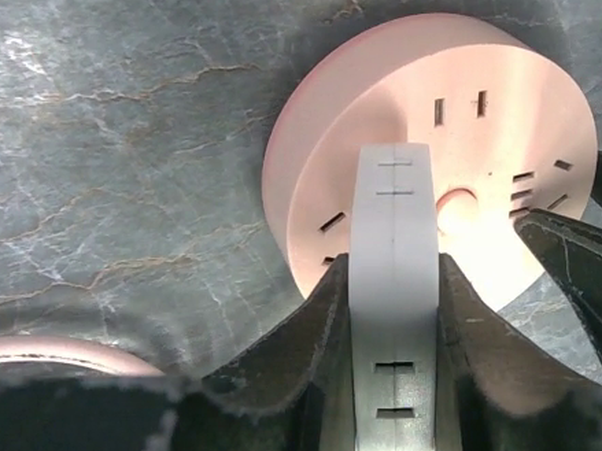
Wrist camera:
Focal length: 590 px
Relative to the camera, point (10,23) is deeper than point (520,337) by 6.1 cm.
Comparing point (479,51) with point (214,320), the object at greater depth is point (214,320).
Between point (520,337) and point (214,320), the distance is 13.7 cm.
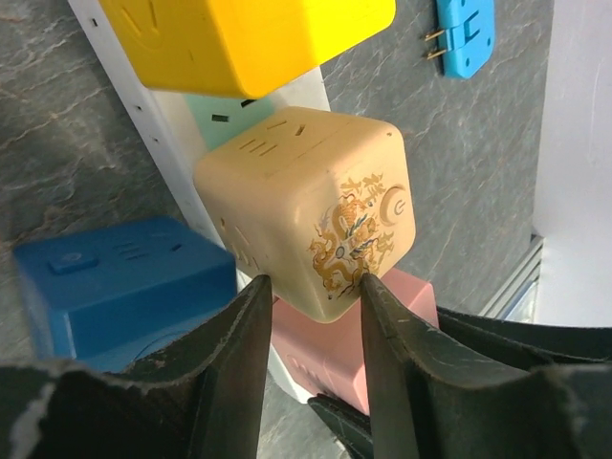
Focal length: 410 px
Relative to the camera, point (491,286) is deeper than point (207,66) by 39.3 cm.
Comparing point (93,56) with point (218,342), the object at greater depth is point (93,56).
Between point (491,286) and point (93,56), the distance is 47.8 cm.
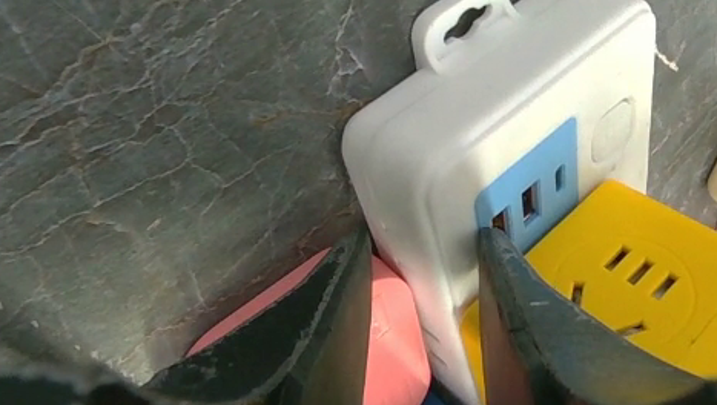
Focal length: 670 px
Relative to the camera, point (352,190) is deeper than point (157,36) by 4.6 cm.
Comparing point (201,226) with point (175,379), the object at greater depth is point (201,226).
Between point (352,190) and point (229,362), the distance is 8.4 cm.
